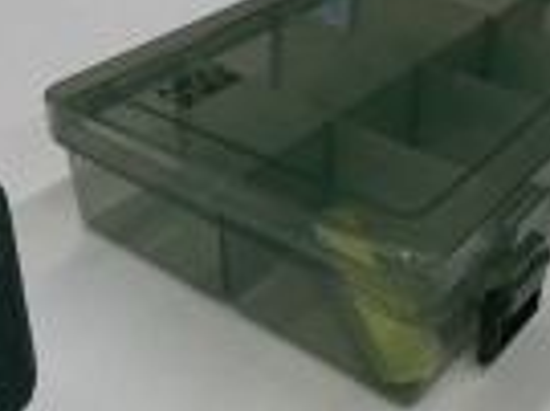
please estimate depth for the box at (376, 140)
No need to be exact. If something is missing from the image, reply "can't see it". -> about 252 mm
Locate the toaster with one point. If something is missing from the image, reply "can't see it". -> can't see it
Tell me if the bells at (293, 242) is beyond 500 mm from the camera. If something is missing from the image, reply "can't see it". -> can't see it
